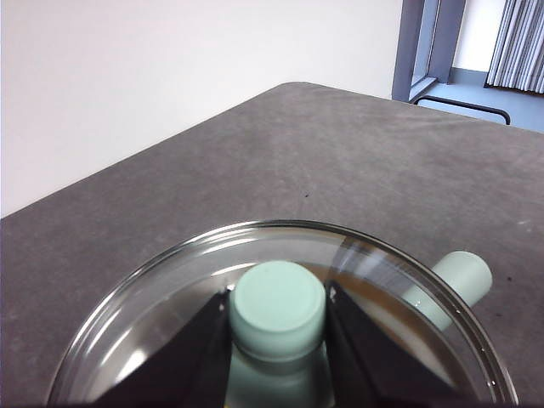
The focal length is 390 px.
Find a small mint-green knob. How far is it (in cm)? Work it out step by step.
Location: (276, 316)
Endpoints: (277, 261), (277, 361)
Size in pixels = 361 - 261 = 100 px
Physical size ≈ 2.9 cm
Depth = focal length · physical size / size in pixels = 390 · 2.9 / 100 = 11.3 cm
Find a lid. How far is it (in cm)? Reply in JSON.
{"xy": [134, 320], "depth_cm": 16.1}
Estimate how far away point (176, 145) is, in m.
0.636
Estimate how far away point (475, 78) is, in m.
2.959
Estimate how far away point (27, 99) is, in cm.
46.5
